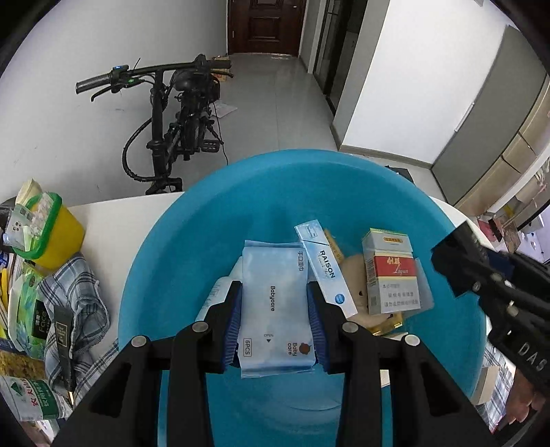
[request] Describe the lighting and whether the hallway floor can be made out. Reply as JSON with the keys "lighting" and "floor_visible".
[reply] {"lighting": "bright enough to see clearly", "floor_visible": true}
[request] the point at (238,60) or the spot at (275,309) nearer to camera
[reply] The spot at (275,309).
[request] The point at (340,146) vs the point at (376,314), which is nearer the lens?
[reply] The point at (376,314).
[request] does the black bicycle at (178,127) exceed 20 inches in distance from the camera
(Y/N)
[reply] Y.
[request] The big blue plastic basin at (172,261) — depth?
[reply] 6.0 inches.
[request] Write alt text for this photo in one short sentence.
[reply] Black gripper fingers reach over a round blue tub holding several packages, with a black bike standing in the hallway behind.
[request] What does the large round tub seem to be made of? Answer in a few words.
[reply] Blue plastic
